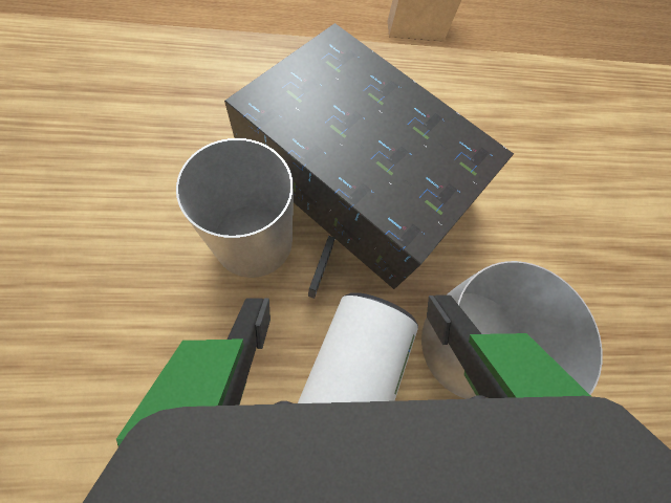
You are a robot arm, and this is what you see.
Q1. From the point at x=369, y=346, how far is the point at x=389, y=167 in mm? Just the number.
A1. 160

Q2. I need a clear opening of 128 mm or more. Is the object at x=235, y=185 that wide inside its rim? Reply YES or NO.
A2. NO

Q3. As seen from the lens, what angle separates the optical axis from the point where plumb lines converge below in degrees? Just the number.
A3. 21

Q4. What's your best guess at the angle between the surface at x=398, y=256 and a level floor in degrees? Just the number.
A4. 90

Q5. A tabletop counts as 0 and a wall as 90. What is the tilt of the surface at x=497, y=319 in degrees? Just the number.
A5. 0

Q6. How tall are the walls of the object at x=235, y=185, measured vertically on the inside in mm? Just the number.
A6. 109

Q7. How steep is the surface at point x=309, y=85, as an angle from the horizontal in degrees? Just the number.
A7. 0

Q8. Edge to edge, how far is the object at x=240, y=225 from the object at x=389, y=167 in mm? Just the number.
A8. 19

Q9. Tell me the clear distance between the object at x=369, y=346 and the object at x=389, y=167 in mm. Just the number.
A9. 35

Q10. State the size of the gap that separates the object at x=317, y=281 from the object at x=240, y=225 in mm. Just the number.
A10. 34

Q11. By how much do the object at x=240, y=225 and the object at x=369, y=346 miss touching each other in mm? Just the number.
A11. 71

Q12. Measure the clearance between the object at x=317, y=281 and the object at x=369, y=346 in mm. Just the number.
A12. 25

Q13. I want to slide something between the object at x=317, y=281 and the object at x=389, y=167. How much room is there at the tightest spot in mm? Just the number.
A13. 11

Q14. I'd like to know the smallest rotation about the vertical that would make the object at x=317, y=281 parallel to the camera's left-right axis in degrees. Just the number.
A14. 72

